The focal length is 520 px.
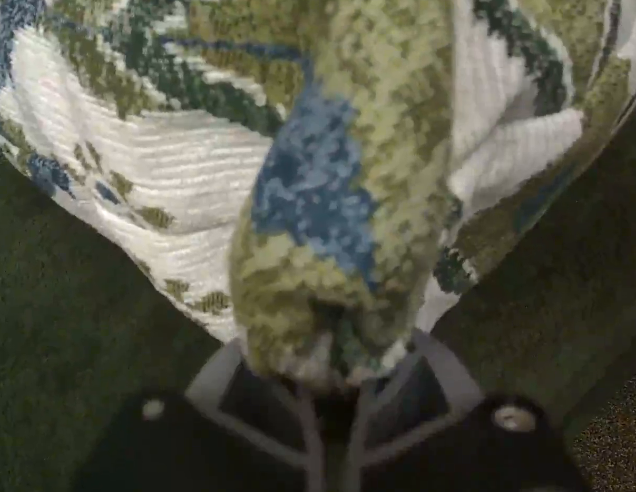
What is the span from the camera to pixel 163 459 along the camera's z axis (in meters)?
0.07

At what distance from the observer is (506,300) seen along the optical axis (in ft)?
0.93

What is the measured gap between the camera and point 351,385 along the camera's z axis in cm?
9.3

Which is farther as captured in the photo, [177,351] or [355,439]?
[177,351]

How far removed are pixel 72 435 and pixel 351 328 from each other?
176 mm

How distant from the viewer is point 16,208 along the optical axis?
0.30 meters

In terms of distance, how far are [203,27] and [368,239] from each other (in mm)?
51

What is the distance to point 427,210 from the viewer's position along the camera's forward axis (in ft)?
0.26

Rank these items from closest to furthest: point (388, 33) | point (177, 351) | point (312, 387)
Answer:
point (388, 33)
point (312, 387)
point (177, 351)

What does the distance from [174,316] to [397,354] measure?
0.17 metres

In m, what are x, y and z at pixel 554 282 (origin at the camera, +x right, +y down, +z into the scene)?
(0.139, 0.024, 0.297)

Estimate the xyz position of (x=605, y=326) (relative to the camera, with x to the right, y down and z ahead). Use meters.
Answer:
(0.193, 0.058, 0.336)

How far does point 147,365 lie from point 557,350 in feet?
0.76

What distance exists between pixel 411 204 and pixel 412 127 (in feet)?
0.04

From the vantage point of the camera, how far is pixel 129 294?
253 mm

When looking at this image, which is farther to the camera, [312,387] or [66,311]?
[66,311]

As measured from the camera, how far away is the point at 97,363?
0.23 meters

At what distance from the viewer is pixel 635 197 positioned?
325 millimetres

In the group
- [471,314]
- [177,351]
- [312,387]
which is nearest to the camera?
[312,387]

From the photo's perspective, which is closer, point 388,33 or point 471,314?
point 388,33

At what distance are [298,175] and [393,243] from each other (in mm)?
18

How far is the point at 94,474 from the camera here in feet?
0.23

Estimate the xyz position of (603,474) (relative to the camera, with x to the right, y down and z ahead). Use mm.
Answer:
(379, 313, 663)
